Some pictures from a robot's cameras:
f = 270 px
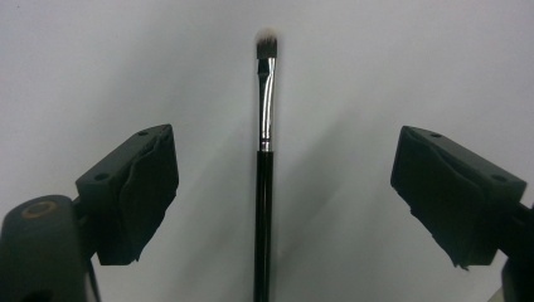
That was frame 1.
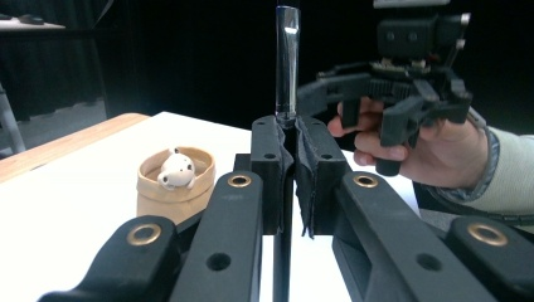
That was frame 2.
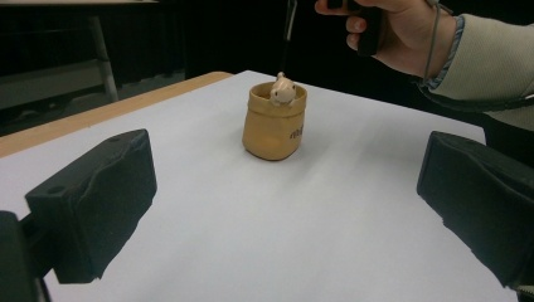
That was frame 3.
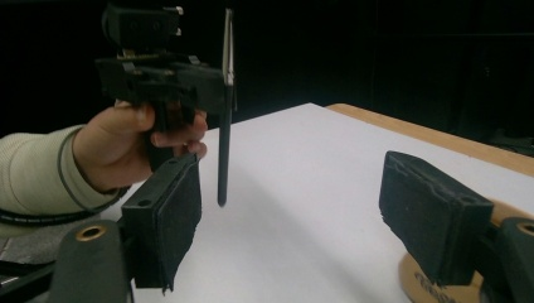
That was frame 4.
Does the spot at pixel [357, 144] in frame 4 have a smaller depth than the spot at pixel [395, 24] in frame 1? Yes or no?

no

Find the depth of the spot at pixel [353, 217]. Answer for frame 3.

approximately 27.5 centimetres

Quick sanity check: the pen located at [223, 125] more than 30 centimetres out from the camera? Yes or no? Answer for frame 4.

no

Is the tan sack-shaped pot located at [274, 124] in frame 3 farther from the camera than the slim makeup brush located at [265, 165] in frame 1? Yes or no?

yes

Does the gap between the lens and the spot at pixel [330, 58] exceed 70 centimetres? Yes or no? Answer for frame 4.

yes

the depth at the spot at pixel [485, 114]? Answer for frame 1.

approximately 13.0 centimetres

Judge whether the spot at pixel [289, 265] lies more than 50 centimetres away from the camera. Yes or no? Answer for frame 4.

no

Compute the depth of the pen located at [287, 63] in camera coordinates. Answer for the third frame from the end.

approximately 9.8 centimetres

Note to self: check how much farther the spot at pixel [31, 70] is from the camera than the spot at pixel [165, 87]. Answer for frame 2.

approximately 76.0 centimetres

